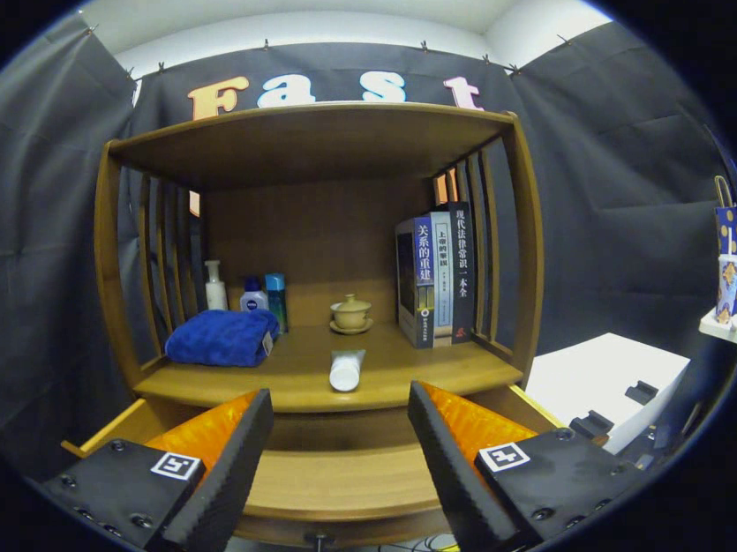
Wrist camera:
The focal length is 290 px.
> Estimate how far pixel <486, 133> lies from the countertop at <436, 370> in the physical scene. [cm] Number only.
40.9
> Along the viewing direction, how far away is pixel <405, 129>? [cm] Number only.
35.2
> Pixel <251, 318> or pixel <372, 476>: which one is nearer the camera?
pixel <372, 476>
> Quick check: how far is pixel <167, 276> from pixel <399, 356>? [cm] Number only.
43.7
> Say how far pixel <355, 123> is from pixel <372, 476>. [cm] Number only.
55.6
